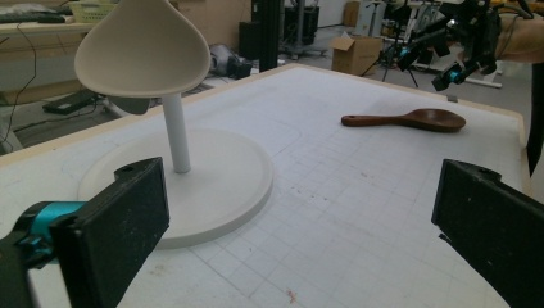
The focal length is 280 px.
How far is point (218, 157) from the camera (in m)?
0.35
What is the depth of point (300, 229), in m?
0.27
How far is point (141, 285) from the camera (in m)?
0.21
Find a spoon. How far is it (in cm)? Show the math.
Position in the image: (435, 119)
Endpoints: (341, 120), (465, 120)
Size in the image = 465 − 341 = 124 px
Physical size ≈ 20.9 cm
Distance = focal length × physical size ÷ size in the image = 280 × 20.9 ÷ 124 = 47.2 cm
